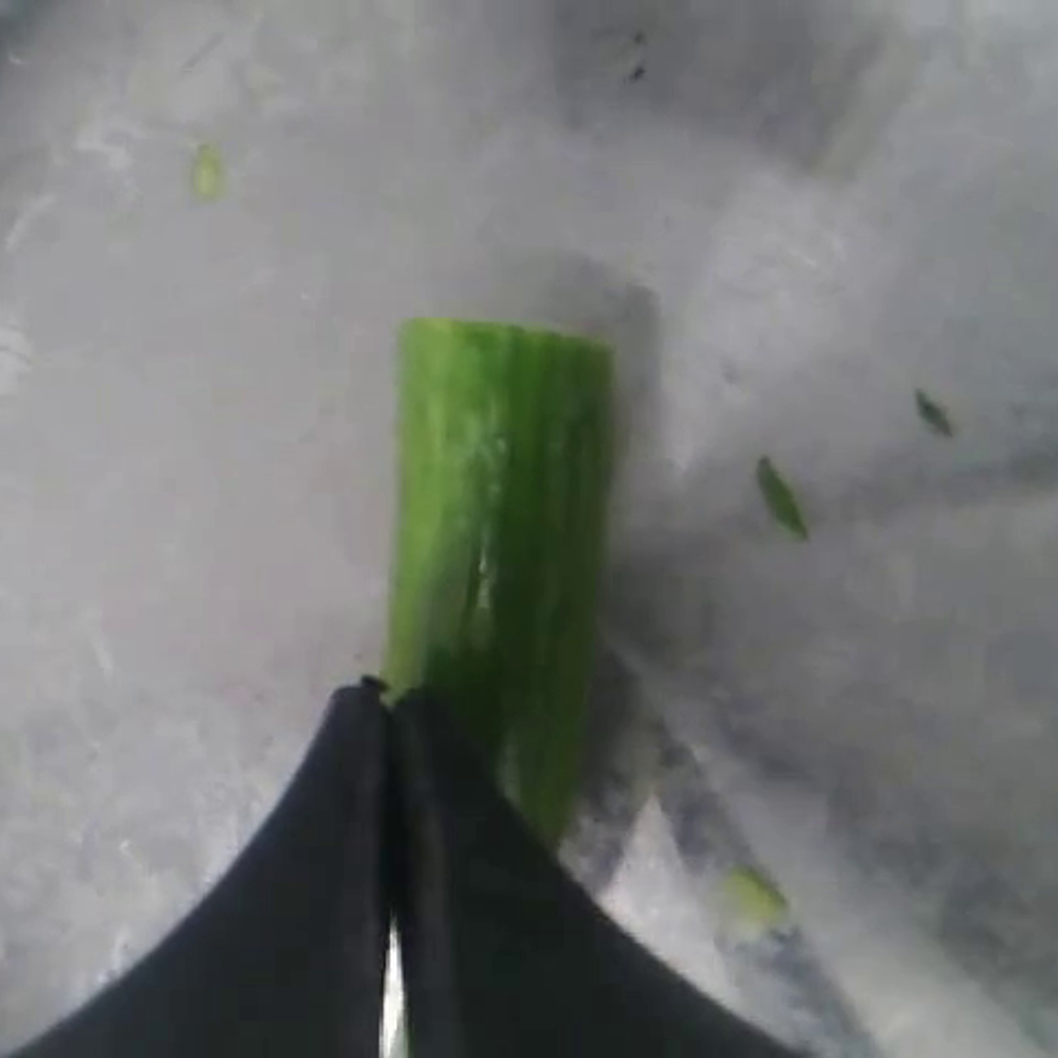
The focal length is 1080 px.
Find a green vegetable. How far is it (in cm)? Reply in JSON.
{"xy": [779, 494], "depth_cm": 15.0}
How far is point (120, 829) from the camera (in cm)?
16.9
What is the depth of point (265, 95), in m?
0.170
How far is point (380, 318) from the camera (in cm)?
16.7
